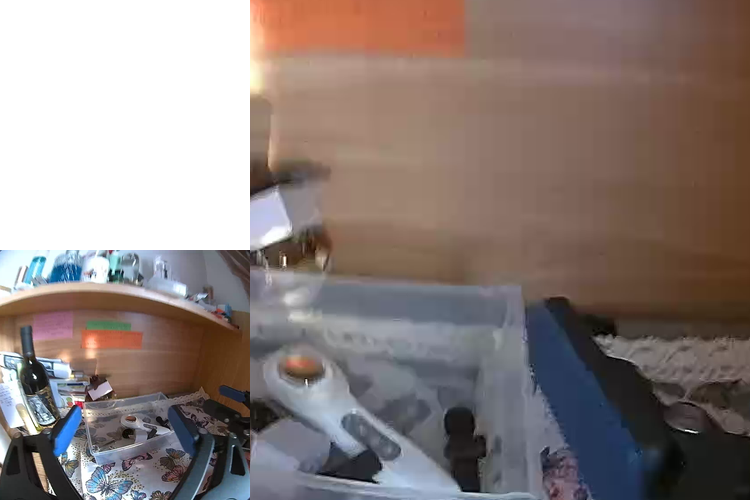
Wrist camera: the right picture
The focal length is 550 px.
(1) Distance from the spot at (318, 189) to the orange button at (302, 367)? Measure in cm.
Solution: about 17.1 cm
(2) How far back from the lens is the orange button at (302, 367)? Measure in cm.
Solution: about 31.6 cm
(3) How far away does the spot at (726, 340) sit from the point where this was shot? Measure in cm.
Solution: about 40.8 cm
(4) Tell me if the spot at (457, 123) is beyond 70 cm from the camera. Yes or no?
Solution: no
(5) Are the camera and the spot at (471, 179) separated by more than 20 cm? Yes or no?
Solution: yes
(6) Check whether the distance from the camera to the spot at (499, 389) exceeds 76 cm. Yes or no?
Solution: no
